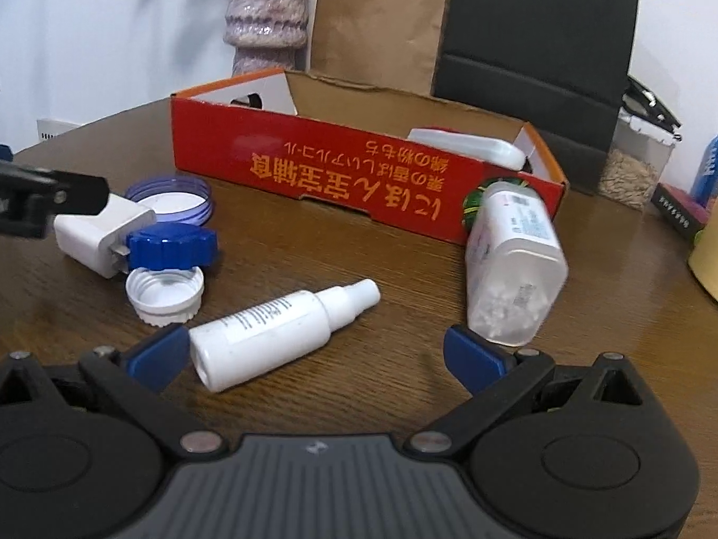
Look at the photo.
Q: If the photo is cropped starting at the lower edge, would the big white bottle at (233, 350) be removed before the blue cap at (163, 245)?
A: yes
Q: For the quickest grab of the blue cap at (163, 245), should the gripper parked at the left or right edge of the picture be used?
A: left
